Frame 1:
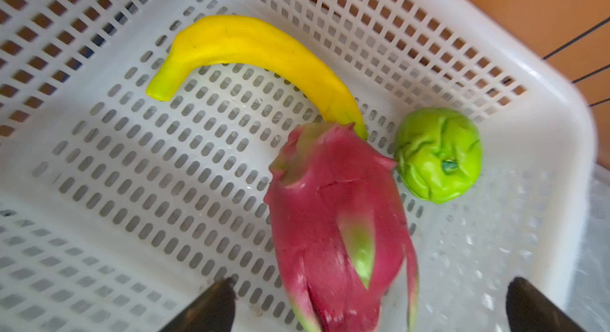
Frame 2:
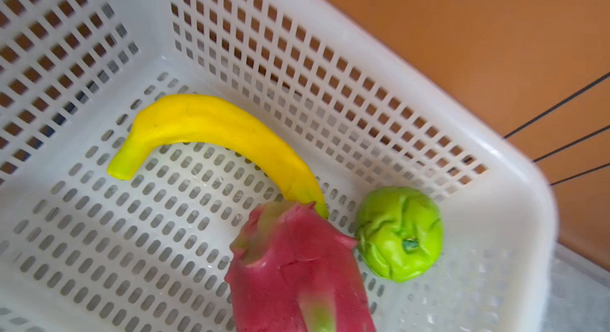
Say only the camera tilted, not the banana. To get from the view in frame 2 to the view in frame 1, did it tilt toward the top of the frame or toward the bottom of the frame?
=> toward the bottom of the frame
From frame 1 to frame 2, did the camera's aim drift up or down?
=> up
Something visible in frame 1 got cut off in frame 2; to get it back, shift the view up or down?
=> down
